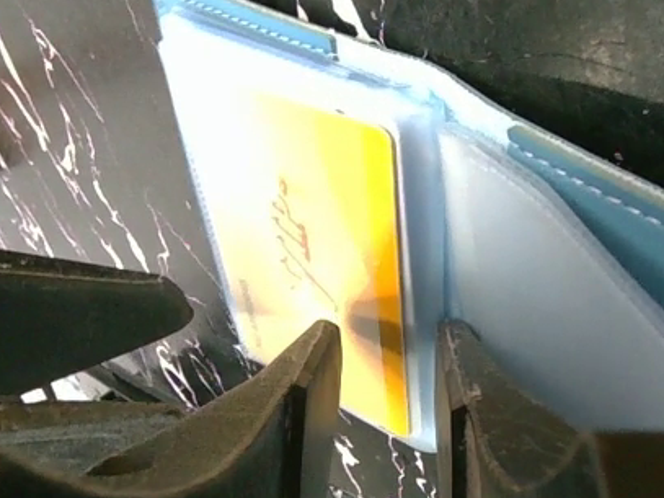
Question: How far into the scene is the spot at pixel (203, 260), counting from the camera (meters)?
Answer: 0.243 meters from the camera.

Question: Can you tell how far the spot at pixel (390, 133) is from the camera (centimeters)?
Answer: Roughly 11.8 centimeters from the viewpoint.

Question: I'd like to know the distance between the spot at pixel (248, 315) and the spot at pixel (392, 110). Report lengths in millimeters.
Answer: It's about 96 millimeters.

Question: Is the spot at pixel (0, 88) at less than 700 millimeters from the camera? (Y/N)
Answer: Y.

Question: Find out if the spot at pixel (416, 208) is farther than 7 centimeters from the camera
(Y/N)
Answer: Y.

